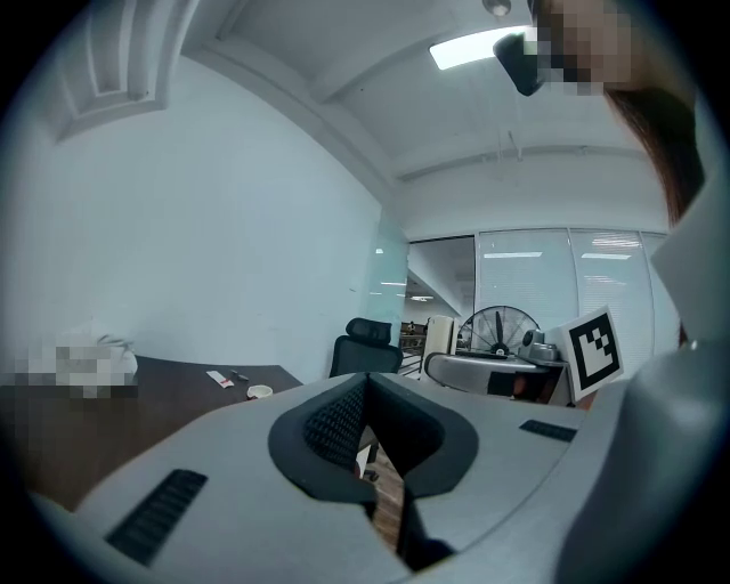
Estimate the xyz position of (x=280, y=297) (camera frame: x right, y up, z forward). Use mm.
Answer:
(-600, -41, 1117)

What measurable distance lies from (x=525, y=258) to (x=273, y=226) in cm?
262.8

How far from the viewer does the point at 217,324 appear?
2.605 ft

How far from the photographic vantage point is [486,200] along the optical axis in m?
2.038

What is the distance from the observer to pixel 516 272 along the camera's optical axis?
1.693 metres

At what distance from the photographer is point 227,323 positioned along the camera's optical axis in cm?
84.2

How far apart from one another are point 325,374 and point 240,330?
845mm

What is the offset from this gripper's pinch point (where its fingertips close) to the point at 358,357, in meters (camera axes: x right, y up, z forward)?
(-0.072, -0.460, 1.171)

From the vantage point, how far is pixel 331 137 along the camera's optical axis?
1670 millimetres

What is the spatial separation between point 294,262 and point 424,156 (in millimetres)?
2716

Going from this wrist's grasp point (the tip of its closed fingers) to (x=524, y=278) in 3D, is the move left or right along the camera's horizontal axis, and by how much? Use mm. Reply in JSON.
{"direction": "right", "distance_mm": 1850}

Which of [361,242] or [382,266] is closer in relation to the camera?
[361,242]

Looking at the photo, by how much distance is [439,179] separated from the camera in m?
2.547

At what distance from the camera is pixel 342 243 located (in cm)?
159.9

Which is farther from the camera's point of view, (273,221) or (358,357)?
(358,357)

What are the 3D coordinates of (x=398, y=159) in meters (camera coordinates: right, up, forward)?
(0.553, 2.316, 2.562)

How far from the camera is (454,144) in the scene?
6.578 feet

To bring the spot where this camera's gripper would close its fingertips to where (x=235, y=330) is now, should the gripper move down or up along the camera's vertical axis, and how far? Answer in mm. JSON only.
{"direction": "down", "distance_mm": 181}

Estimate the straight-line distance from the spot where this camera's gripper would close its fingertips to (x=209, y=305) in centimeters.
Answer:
110.0

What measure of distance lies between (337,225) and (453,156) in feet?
7.314

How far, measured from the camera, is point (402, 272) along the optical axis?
7.998 feet

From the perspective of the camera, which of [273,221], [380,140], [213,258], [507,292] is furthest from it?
[380,140]

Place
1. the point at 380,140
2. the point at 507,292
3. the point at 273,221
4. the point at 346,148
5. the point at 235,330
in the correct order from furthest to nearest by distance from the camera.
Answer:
the point at 380,140, the point at 346,148, the point at 507,292, the point at 273,221, the point at 235,330

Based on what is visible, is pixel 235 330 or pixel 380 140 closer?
pixel 235 330

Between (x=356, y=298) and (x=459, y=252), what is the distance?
104.74 inches

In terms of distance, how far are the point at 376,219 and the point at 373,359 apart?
163.5 centimetres

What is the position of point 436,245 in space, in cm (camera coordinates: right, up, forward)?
(136.3, 89.7, 320.4)
